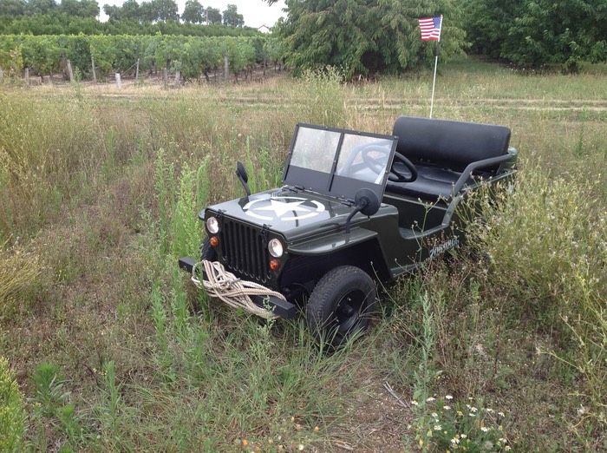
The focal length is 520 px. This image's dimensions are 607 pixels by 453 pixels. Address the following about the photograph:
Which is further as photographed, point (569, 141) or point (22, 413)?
point (569, 141)

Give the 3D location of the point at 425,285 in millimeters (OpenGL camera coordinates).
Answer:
(871, -418, -3717)

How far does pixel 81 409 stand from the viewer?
2.96 m

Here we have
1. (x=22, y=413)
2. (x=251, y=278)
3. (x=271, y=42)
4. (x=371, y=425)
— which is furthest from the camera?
(x=271, y=42)

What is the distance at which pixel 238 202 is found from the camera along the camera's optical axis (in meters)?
3.58

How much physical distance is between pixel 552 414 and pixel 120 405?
91.6 inches

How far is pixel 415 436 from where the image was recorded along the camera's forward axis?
2.40 metres

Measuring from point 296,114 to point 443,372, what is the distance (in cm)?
563

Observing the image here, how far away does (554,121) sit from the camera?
392 inches

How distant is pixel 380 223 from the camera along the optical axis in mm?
3455

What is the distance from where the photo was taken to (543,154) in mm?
7332

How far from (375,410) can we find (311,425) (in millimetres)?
406

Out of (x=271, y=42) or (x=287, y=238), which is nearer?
(x=287, y=238)

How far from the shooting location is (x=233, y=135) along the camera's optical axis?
7336 mm

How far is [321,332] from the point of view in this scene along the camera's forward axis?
3.18 m

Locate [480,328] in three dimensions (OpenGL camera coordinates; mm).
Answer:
(1151, -661, -3375)

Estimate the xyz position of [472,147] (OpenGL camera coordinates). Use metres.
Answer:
(1.56, 0.73, -4.82)

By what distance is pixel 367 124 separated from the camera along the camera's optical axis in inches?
290

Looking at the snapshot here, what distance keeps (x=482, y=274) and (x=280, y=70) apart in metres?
28.2

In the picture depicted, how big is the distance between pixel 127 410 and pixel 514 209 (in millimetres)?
2832

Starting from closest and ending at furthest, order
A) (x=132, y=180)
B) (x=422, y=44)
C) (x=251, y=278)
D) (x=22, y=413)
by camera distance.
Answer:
1. (x=22, y=413)
2. (x=251, y=278)
3. (x=132, y=180)
4. (x=422, y=44)

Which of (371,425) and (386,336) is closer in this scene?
(371,425)

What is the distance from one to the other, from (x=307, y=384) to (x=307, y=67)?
770 inches
